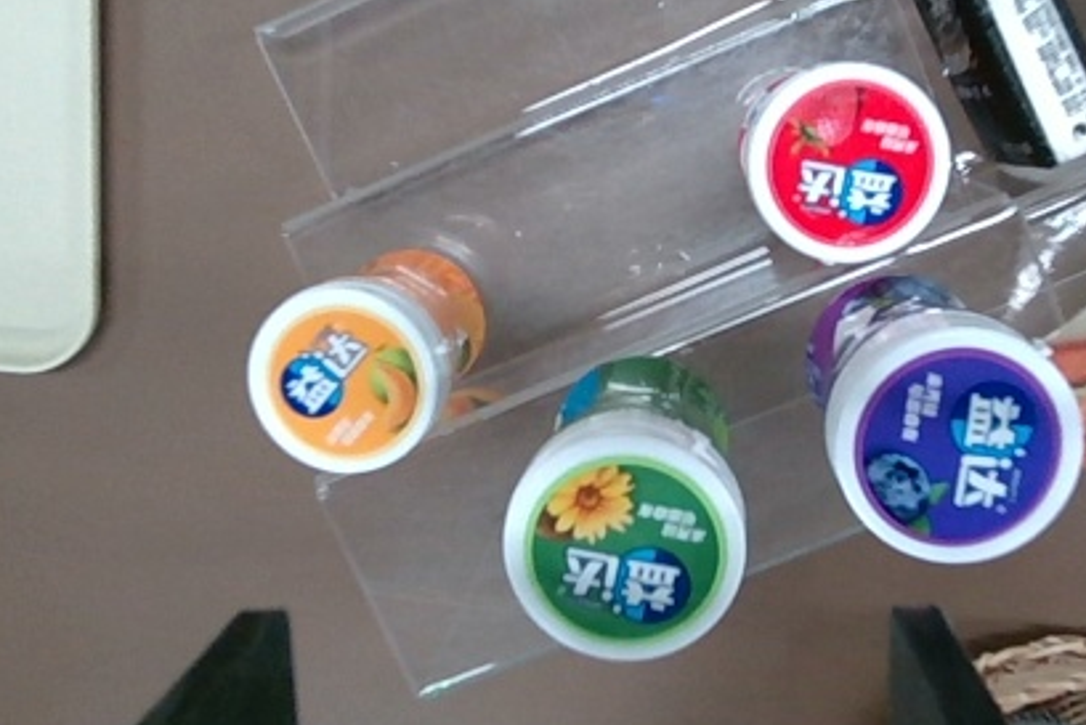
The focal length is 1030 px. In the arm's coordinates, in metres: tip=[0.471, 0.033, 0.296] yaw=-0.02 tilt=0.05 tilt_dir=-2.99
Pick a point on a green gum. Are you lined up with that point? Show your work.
Green gum: at (625, 543)
Where the gripper would land: (637, 463)
Offset right in the picture ≈ -0.003 m
Offset up in the picture ≈ -0.019 m
Picture right, in the arm's axes = (cos(yaw), sin(yaw)) = (cos(-0.02), sin(-0.02)) = (1.000, -0.020)
Picture up, in the arm's axes = (-sin(yaw), cos(yaw)) = (0.020, 1.000)
Move = offset right * picture right + offset up * picture up = -0.003 * (1.000, -0.020) + (-0.019) * (0.020, 1.000) = (-0.003, -0.019) m
Target = tip + move = (0.471, 0.033) + (-0.003, -0.019) = (0.468, 0.014) m
Length of the move = sqrt((-0.003)^2 + (-0.019)^2) = 0.019 m
Lined up (within 0.02 m)? 0.019 < 0.02, so yes
